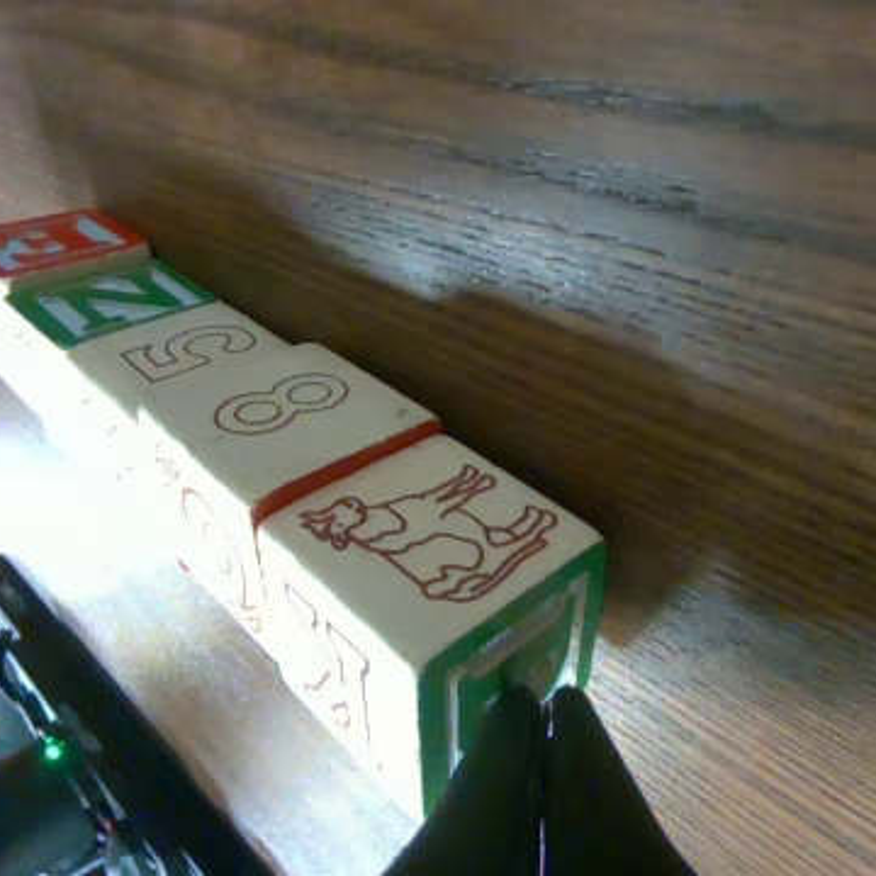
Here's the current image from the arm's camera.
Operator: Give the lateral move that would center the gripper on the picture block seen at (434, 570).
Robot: 1.1 cm left
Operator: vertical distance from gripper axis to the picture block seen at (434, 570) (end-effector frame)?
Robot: 2.1 cm up
